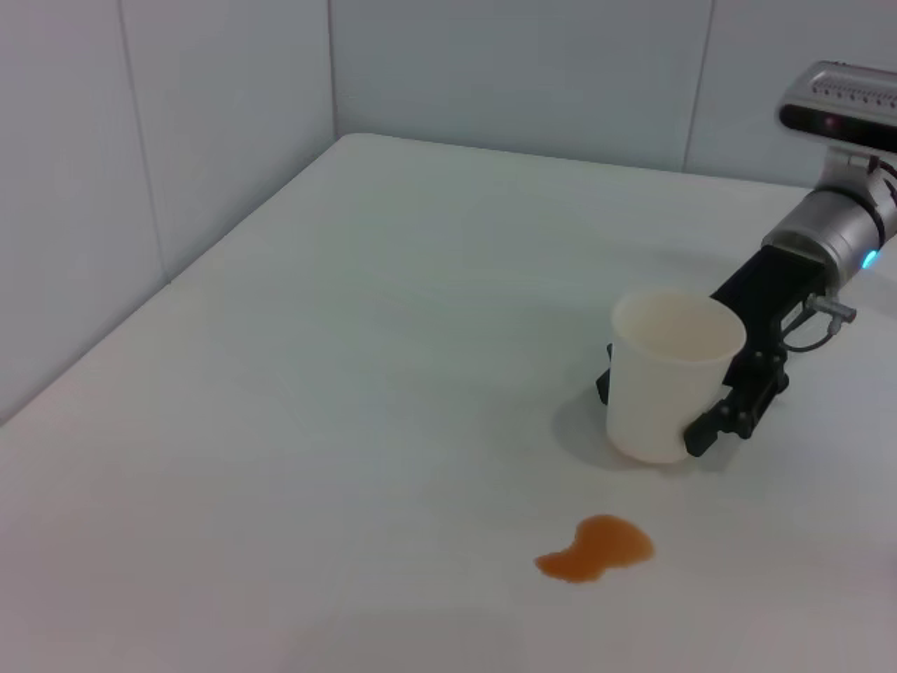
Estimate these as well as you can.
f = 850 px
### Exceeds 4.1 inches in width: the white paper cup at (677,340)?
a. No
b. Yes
a. No

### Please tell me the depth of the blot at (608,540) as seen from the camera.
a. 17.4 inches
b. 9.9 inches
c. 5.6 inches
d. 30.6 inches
a. 17.4 inches

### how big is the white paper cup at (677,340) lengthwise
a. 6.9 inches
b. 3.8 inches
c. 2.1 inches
b. 3.8 inches

